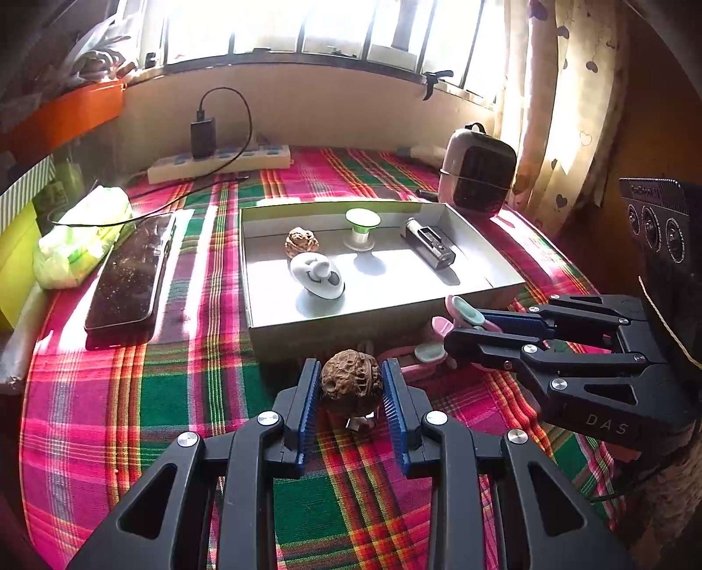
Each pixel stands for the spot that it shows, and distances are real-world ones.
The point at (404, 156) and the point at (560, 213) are 678 mm apart.
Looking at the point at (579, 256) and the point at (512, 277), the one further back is the point at (579, 256).
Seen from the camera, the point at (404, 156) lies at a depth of 538 mm.
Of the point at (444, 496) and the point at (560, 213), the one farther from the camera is the point at (560, 213).
